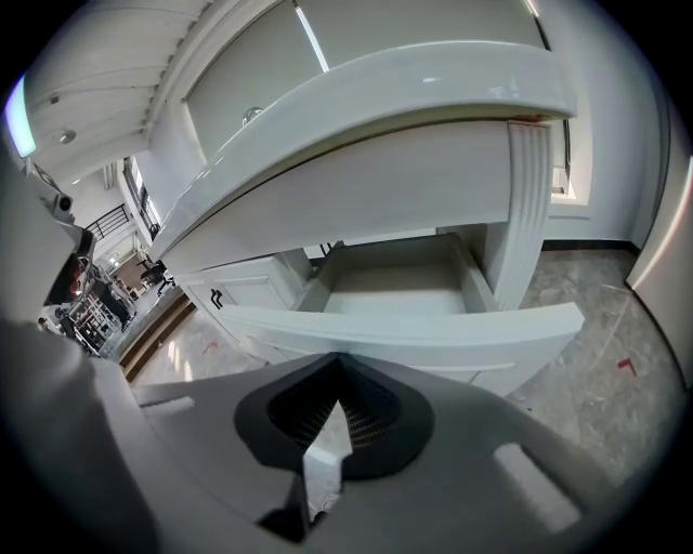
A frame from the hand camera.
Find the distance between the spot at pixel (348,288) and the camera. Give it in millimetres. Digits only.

337

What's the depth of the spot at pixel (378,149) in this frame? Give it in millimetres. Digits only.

117

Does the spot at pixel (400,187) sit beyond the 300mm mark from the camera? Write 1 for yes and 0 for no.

0

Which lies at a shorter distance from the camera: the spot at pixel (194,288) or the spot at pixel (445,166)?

spot at pixel (445,166)

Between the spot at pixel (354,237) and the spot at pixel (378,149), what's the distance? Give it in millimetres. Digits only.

93

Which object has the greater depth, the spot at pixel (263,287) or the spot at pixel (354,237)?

spot at pixel (263,287)

